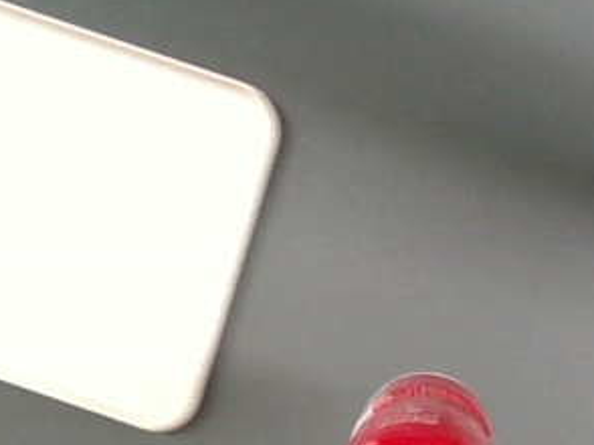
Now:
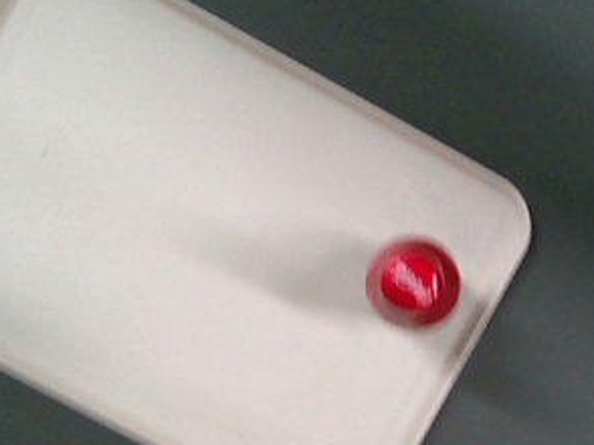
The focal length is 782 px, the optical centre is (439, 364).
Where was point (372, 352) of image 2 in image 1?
[163, 261]
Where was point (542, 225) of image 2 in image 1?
[292, 117]
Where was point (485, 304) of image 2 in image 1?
[254, 199]
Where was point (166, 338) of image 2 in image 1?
out of view
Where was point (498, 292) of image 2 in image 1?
[263, 186]
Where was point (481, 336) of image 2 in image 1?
[257, 229]
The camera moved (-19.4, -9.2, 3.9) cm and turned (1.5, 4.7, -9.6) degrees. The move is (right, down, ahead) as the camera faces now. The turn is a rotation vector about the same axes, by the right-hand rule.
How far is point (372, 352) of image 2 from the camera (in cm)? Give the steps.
Same point in image 1: (163, 261)
Lens distortion: small
With the camera's turn undone = (163, 261) rotated by (-1.5, -4.7, 9.6) degrees = (110, 227)
Parallax in x = 110 - 372 = -262 px
Pixels from centre = 110 - 439 = -329 px
Depth = (focal length × move right - pixels from centre × move ahead) / parallax = (782 × (-19.4) - (-329) × 3.9) / (-262) = (-15170.8 - (-1283.1)) / (-262) = -13887.7 / (-262) = 53.0 cm
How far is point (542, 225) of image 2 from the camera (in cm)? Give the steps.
Same point in image 1: (292, 117)
Lens distortion: small
With the camera's turn undone = (292, 117) rotated by (-1.5, -4.7, 9.6) degrees = (269, 109)
Parallax in x = 269 - 542 = -273 px
Pixels from centre = 269 - 439 = -170 px
Depth = (focal length × move right - pixels from centre × move ahead) / parallax = (782 × (-19.4) - (-170) × 3.9) / (-273) = (-15170.8 - (-663)) / (-273) = -14507.8 / (-273) = 53.1 cm
